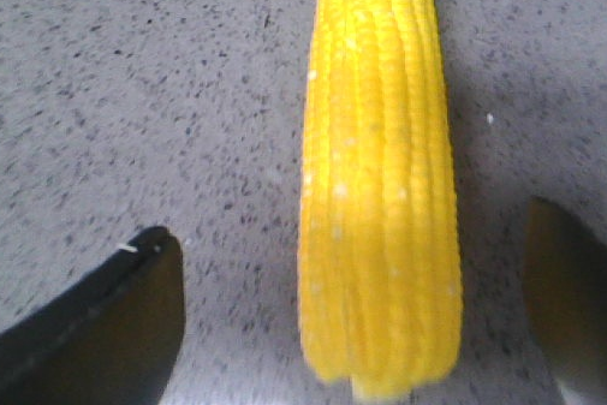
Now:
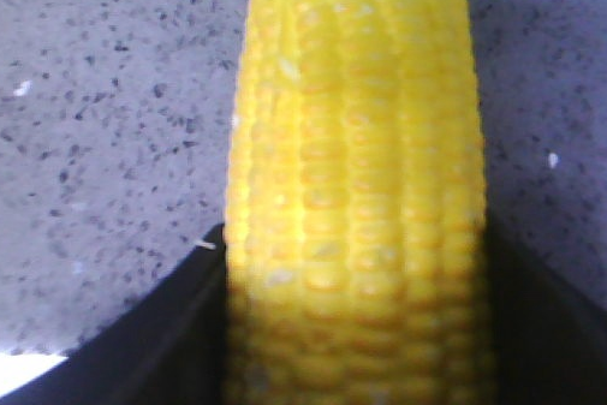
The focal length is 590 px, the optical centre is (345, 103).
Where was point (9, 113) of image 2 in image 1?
[155, 94]
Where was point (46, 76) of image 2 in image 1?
[178, 71]
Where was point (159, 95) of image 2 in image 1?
[245, 82]
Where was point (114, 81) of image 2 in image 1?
[218, 74]
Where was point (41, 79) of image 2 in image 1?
[175, 74]
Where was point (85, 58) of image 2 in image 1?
[201, 61]
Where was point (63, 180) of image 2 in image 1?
[187, 134]
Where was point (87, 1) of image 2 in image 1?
[202, 28]
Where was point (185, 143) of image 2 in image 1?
[261, 111]
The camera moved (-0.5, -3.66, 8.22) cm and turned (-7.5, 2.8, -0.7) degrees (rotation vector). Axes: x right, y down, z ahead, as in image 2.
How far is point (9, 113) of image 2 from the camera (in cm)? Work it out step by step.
Match in image 1: (155, 94)
Lens distortion: small
Corrected for the turn = (155, 94) rotated by (7.5, -2.8, 0.7) degrees = (121, 13)
Disparity in x = 121 - 9 = 112 px
Pixels from centre = 121 - 345 = -224 px
Depth = (focal length * move right - pixels from centre * move ahead) / disparity = (590 * (-0.5) - (-224) * 8.22) / 112 = (-295 - (-1841.28)) / 112 = 1546.28 / 112 = 13.8 cm
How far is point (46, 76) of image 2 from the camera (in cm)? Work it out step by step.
Match in image 1: (178, 71)
Lens distortion: small
Corrected for the turn = (178, 71) rotated by (7.5, -2.8, 0.7) degrees = (144, -11)
Disparity in x = 144 - 46 = 98 px
Pixels from centre = 144 - 345 = -201 px
Depth = (focal length * move right - pixels from centre * move ahead) / disparity = (590 * (-0.5) - (-201) * 8.22) / 98 = (-295 - (-1652.22)) / 98 = 1357.22 / 98 = 13.8 cm
